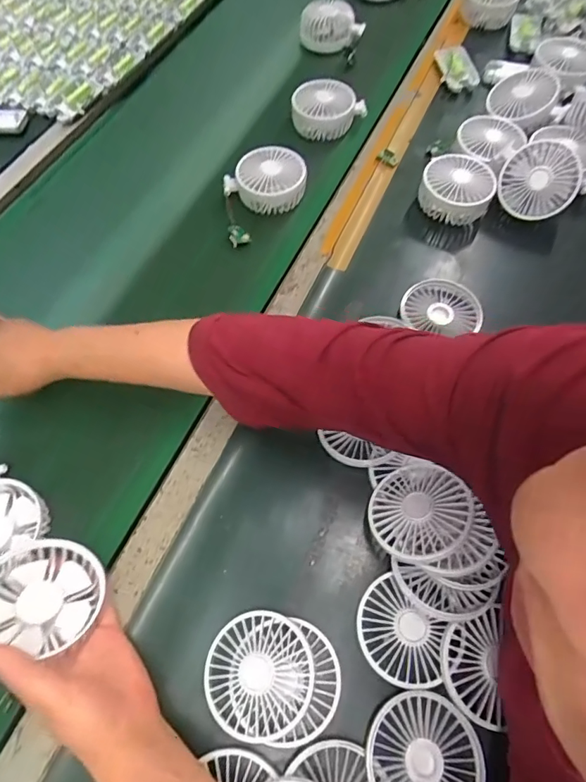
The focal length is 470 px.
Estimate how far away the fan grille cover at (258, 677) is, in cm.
37.9
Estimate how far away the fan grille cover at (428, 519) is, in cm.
41.3
